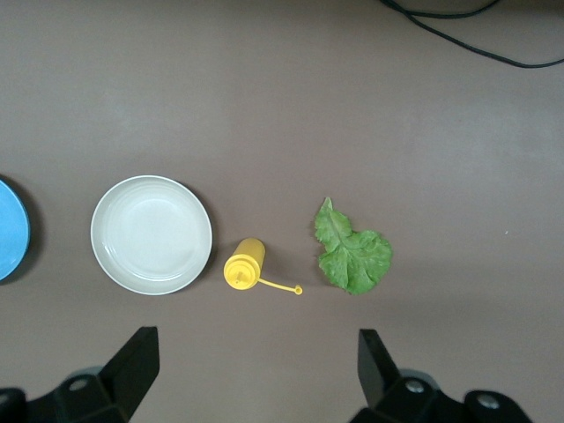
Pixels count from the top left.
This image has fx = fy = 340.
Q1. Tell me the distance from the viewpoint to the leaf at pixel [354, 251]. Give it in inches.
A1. Around 22.2 inches.

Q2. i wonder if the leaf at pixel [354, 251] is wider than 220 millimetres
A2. no

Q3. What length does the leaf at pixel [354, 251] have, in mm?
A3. It's about 142 millimetres long.

